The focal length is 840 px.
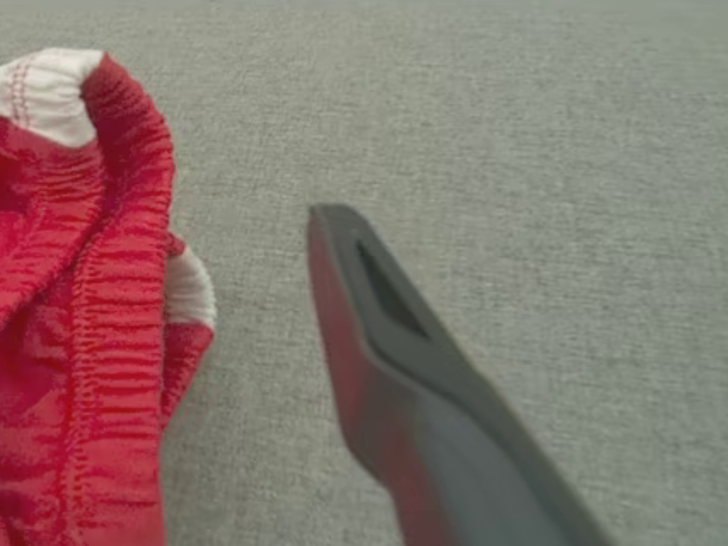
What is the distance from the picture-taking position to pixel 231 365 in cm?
20.0

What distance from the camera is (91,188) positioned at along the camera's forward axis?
0.164 meters

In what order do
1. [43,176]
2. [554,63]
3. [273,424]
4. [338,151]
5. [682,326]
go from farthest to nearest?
[554,63] > [338,151] > [682,326] > [273,424] > [43,176]

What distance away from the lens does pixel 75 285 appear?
0.530ft

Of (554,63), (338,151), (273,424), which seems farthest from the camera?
(554,63)

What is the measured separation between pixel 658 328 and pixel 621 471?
0.133 feet

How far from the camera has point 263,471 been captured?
18.3 cm

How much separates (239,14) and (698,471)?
0.234 meters

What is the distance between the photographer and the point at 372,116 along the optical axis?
27.5cm

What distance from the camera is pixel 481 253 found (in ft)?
0.760

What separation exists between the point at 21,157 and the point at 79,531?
0.240ft

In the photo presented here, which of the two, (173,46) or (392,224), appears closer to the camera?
(392,224)

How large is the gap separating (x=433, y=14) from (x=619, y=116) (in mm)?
94

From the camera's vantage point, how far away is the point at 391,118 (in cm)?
27.4

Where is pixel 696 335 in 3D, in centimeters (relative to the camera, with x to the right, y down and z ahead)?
(7.0, 1.2, 21.7)

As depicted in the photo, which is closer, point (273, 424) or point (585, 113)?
point (273, 424)

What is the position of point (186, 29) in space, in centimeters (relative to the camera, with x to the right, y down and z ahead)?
(-6.7, -9.6, 32.5)

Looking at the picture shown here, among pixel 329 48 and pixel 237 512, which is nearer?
pixel 237 512

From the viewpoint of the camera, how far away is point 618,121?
27.8 cm

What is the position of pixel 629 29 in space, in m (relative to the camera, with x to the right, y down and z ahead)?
(0.093, -0.089, 0.333)

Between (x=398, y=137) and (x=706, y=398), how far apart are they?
0.107 m

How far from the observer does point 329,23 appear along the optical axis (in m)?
0.336
